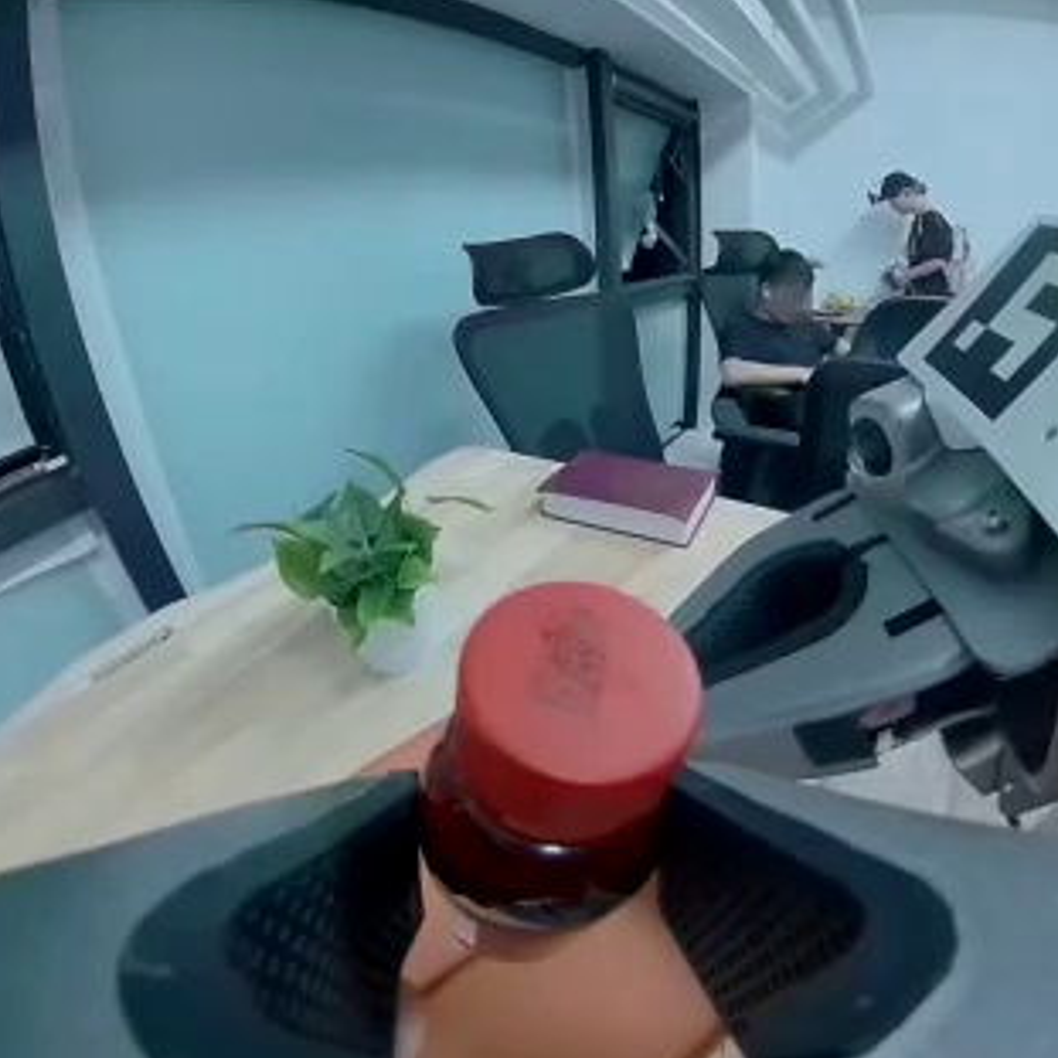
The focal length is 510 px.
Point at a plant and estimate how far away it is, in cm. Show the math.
Position in the image: (362, 556)
Edge pixels: (302, 593), (410, 511)
Apparent size = sqrt((410 - 302)^2 + (593 - 511)^2) = 136 px
Actual size ≈ 12.3 cm
Depth = focal length * actual size / apparent size = 510 * 12.3 / 136 = 46.1 cm
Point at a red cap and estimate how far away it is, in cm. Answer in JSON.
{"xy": [586, 773], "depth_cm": 7.3}
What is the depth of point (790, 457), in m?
1.097
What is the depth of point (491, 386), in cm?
105.6
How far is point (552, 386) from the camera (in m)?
1.156
